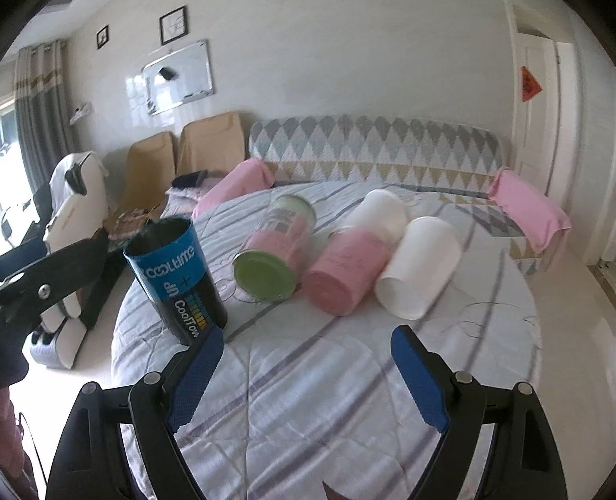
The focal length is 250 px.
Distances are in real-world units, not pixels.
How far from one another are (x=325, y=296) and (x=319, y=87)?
1446mm

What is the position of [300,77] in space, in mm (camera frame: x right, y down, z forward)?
(-42, -1044, 1213)

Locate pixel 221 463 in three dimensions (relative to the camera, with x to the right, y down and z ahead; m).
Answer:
(-0.061, 0.147, 0.114)

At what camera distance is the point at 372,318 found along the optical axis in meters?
0.217

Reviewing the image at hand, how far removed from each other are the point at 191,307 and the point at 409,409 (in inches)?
7.40

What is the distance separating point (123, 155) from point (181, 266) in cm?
219.9

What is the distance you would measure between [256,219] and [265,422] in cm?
31.5

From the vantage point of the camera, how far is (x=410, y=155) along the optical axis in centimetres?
121.7

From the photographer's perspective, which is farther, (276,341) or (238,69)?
(238,69)

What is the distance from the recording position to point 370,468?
0.108 m

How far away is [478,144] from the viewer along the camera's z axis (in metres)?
1.123

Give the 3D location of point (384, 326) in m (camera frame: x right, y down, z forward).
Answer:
(0.069, 0.069, 0.208)

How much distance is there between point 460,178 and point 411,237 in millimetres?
1333

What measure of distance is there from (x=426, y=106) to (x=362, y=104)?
0.407m

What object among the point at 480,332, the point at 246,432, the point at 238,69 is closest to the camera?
the point at 246,432

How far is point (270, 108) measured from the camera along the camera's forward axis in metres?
1.337

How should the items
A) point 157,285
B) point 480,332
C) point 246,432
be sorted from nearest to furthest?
1. point 246,432
2. point 157,285
3. point 480,332

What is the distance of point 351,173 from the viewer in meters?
1.297

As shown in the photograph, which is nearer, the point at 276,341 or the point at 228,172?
the point at 276,341

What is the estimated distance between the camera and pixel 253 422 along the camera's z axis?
0.470 feet

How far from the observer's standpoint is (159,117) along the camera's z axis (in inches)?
54.54

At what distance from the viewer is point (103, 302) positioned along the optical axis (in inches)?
49.37

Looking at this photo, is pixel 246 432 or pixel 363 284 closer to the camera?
pixel 246 432
